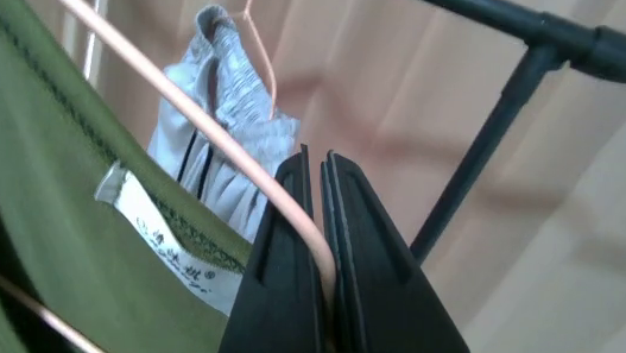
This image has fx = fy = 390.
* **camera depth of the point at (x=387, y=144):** 58.7 centimeters
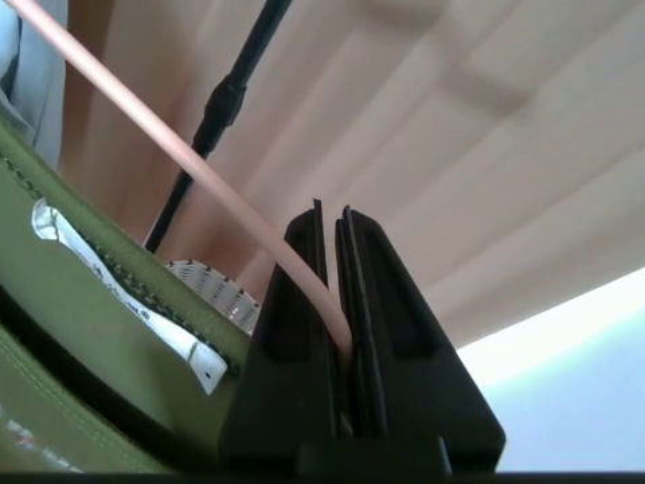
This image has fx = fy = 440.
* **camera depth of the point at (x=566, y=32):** 59.9 centimeters
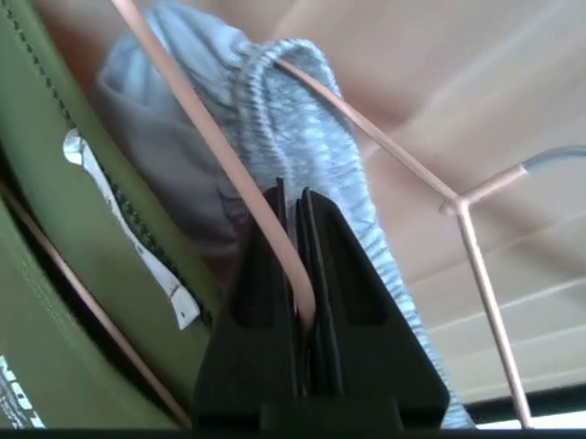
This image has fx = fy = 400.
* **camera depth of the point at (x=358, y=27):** 30.5 centimeters
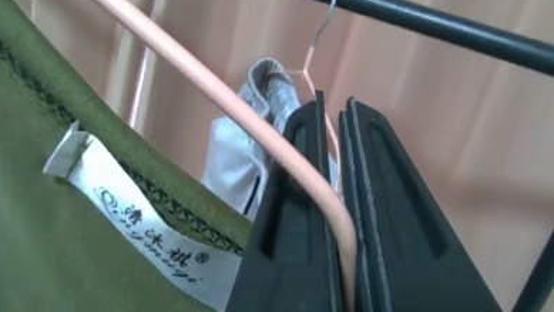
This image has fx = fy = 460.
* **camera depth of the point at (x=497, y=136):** 54.5 centimeters
